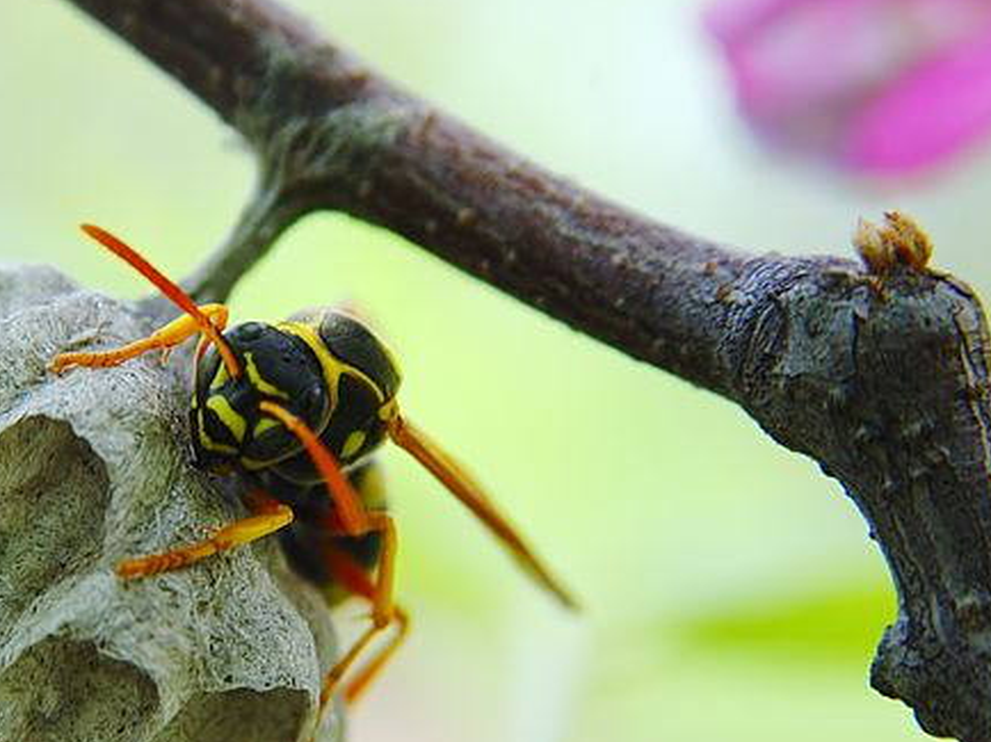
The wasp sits 9.3 centimetres from the camera.
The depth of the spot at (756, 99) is 13.5 centimetres.
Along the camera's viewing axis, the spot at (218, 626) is 9.2 centimetres out.
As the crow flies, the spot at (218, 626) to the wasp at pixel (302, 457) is 0.6 centimetres.
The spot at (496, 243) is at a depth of 9.1 centimetres.
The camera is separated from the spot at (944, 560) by 8.4 centimetres.
